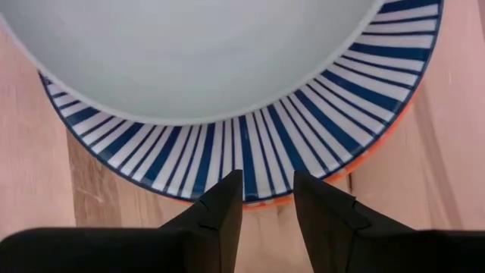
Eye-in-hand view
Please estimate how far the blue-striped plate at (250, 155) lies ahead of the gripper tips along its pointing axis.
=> 2.2 centimeters
